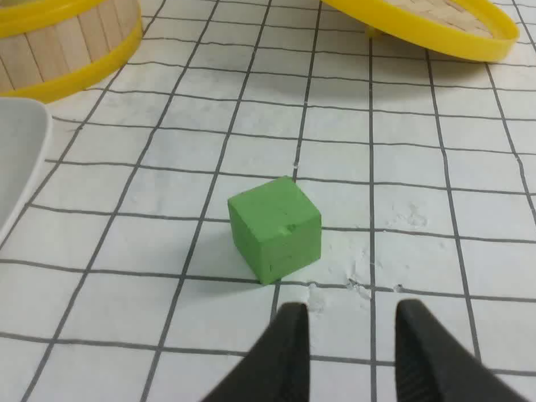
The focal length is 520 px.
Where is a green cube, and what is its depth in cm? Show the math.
Position in the image: (274, 214)
Endpoints: (257, 187), (297, 269)
Size in the image = sqrt((297 - 257)**2 + (269 - 187)**2) = 91 px
Real size ~ 4.6 cm
Depth = focal length * real size / size in the image = 520 * 4.6 / 91 = 26.3 cm
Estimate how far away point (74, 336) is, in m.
0.235
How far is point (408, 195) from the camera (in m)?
0.313
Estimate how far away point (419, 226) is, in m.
0.295
